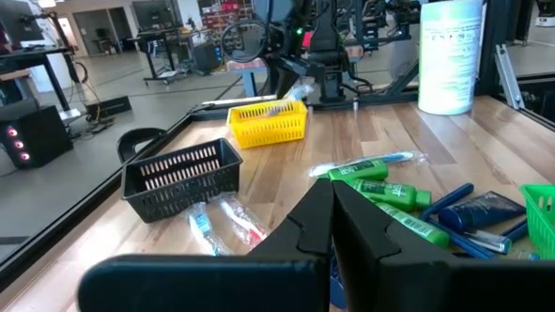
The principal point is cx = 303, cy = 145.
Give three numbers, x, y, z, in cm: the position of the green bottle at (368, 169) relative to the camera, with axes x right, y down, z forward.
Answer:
(9.0, 3.2, 41.5)
